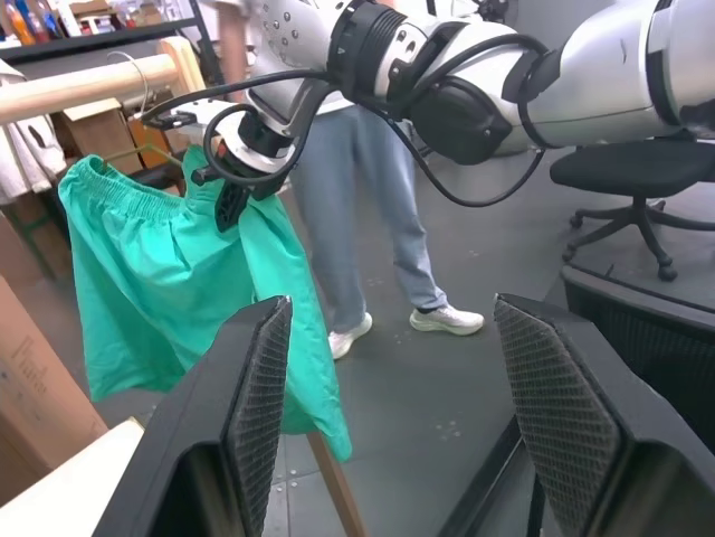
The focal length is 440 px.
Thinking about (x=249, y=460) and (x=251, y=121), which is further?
(x=251, y=121)

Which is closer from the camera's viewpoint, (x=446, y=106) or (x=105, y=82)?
(x=446, y=106)

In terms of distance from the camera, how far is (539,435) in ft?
0.281

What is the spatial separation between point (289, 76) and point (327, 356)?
27.3 centimetres

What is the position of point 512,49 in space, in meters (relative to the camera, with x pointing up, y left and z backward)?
(0.139, -0.096, -0.272)

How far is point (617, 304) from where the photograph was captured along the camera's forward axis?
0.356m

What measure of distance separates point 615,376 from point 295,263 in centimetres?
37.1

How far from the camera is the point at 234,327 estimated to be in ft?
0.274

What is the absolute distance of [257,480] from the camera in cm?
7.3

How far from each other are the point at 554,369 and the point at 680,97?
210mm

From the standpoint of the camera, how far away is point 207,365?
2.88 inches

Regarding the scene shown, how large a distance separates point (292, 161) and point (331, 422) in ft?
0.884

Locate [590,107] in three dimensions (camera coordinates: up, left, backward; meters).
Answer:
(0.093, -0.130, -0.245)

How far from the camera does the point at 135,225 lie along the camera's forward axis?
44.0cm

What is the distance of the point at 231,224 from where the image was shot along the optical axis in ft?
1.368

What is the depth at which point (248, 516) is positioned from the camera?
0.069 metres

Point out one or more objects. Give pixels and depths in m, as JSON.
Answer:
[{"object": "shorts", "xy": [184, 284], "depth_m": 0.440}]

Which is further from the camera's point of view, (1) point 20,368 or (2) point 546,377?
(1) point 20,368
